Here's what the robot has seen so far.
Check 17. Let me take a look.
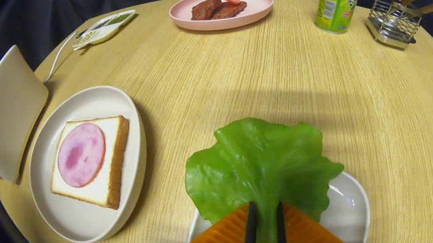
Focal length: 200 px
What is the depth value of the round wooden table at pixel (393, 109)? 166 mm
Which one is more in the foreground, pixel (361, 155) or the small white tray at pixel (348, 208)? the small white tray at pixel (348, 208)
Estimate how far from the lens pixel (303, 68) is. 223 mm
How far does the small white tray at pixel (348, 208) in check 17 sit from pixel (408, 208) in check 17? 67 mm
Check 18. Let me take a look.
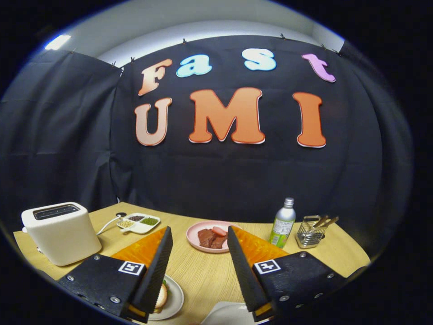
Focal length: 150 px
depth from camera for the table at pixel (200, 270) 260 mm
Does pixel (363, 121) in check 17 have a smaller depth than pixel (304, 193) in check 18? yes
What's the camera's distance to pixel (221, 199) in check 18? 674 mm
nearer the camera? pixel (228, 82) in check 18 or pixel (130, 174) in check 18 pixel (228, 82) in check 18
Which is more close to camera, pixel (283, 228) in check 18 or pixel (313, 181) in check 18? pixel (283, 228) in check 18
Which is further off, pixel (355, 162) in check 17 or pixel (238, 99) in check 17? pixel (238, 99) in check 17
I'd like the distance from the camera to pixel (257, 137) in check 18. 610 mm
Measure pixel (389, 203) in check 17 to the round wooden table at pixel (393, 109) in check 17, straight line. 124 mm
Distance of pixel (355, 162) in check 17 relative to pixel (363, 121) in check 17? 54 mm
